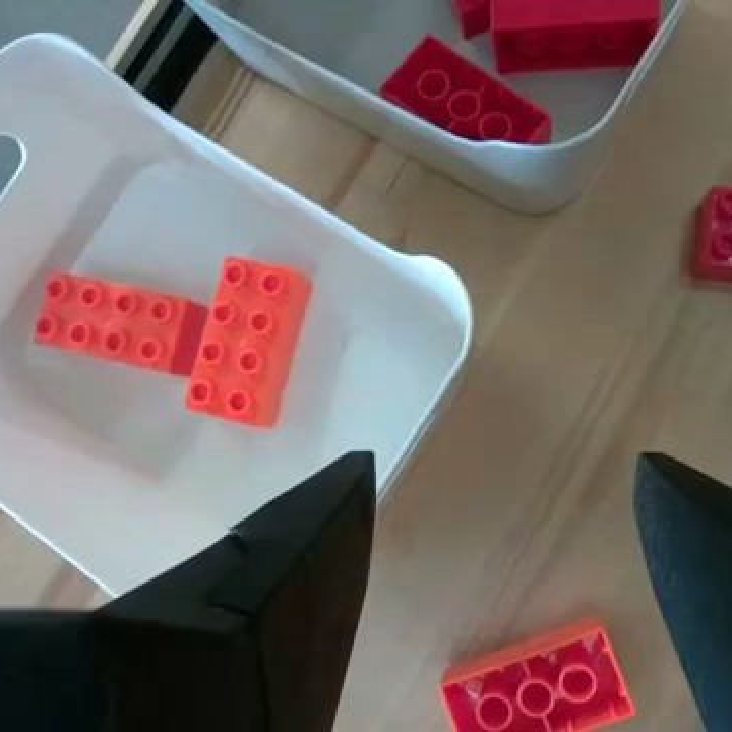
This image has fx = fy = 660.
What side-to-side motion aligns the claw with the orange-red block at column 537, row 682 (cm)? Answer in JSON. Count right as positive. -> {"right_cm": 1.9}
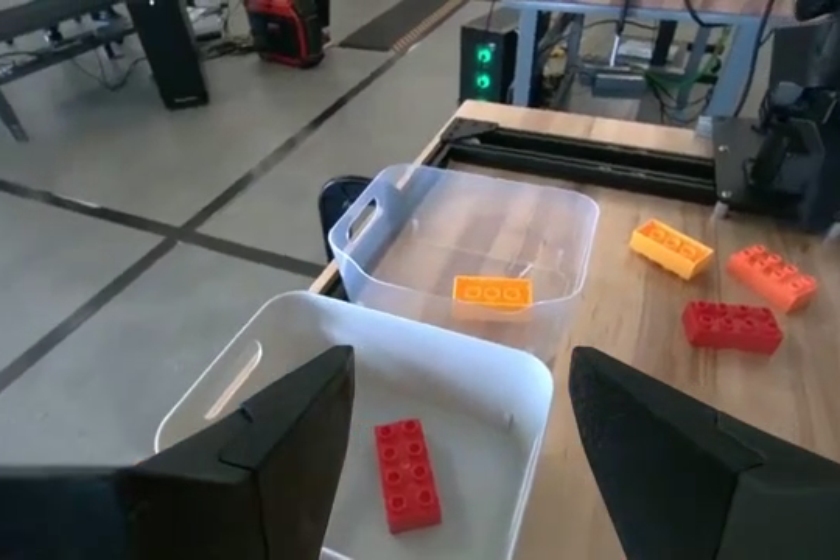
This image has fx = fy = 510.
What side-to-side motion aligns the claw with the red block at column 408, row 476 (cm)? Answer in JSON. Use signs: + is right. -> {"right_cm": -2.1}
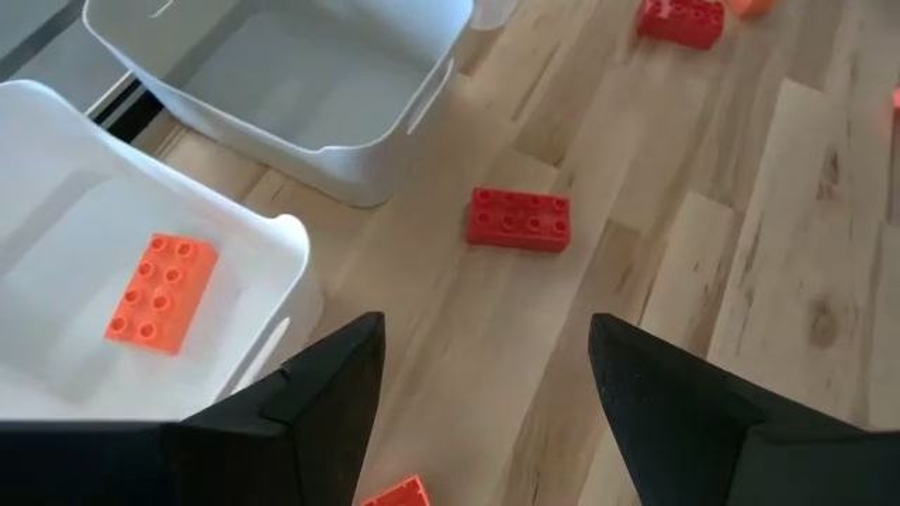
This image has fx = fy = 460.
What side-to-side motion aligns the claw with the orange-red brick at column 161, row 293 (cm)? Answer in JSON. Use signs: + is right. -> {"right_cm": -16.9}
